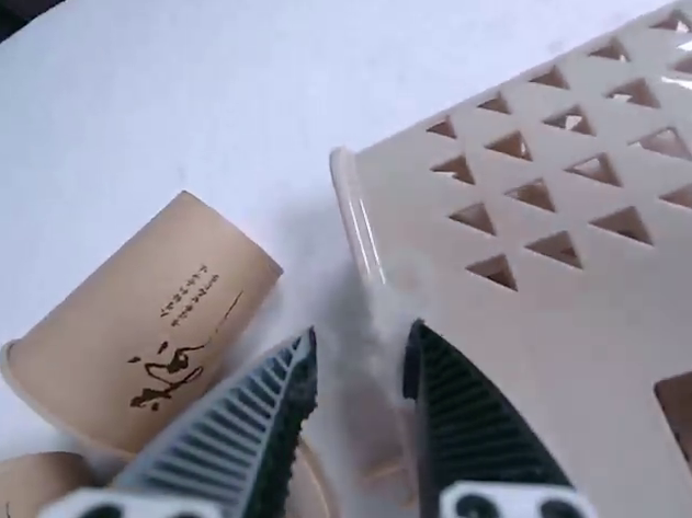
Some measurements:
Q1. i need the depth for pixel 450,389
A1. around 117mm

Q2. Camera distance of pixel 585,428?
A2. around 129mm

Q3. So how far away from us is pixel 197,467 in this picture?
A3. around 95mm

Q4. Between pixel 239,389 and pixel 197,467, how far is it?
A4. around 23mm

